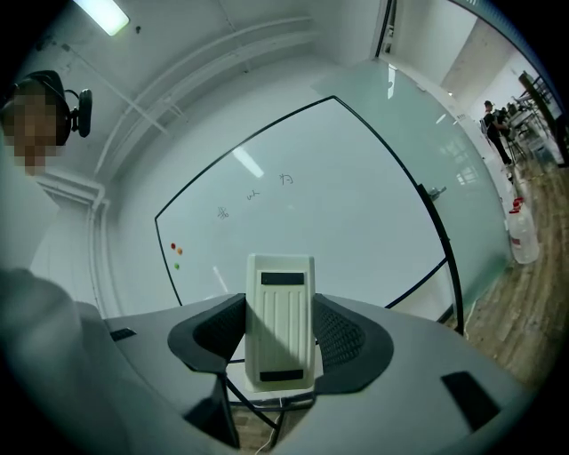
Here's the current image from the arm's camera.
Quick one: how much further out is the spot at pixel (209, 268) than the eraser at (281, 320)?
by 41.9 centimeters
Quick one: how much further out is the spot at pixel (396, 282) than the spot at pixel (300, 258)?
by 25.4 centimeters
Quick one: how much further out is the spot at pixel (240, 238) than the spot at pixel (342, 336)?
by 43.1 centimeters
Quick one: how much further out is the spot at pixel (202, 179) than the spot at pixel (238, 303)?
by 47.1 centimeters
